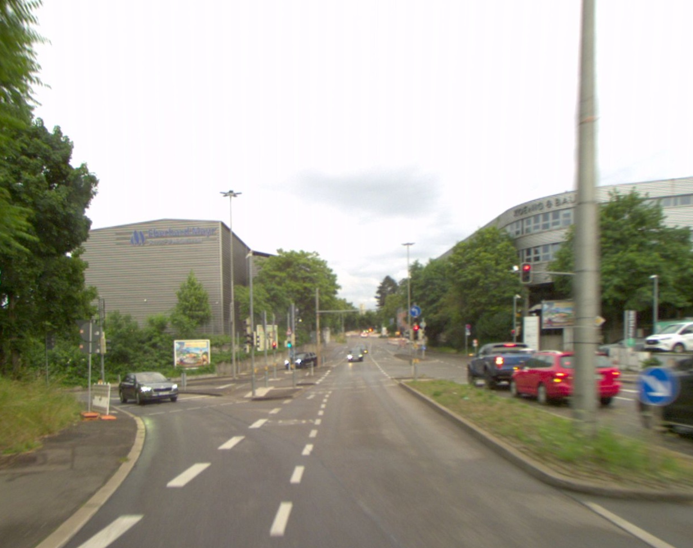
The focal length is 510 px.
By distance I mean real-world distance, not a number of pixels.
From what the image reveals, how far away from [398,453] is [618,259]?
1913 inches

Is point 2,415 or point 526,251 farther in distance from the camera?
point 526,251

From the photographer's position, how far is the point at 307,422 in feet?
40.6

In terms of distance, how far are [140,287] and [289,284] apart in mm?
18378

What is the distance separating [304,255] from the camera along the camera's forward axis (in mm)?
68920

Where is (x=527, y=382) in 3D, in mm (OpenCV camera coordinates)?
(5174, 3238, 15433)

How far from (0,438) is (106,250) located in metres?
54.0

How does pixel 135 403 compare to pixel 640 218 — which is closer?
pixel 135 403

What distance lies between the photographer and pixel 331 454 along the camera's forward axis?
8271 millimetres

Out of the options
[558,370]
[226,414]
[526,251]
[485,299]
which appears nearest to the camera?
[558,370]

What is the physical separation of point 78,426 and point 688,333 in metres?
34.3

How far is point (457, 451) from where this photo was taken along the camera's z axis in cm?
829

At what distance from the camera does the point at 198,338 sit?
4912 cm

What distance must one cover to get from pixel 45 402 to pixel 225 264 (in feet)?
155

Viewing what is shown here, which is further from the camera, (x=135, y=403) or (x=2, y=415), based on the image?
(x=135, y=403)

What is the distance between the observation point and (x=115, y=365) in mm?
44945

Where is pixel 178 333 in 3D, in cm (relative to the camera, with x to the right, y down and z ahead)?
(-1798, 612, 5219)

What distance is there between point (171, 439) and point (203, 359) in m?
39.6

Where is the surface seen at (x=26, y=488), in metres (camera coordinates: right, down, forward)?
(-4.42, 2.89, 6.17)

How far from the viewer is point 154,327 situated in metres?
50.3

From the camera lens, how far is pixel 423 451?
8386mm

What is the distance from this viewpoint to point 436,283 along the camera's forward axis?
8320cm

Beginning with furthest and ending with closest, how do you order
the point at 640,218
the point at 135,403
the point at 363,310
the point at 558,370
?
1. the point at 640,218
2. the point at 363,310
3. the point at 135,403
4. the point at 558,370
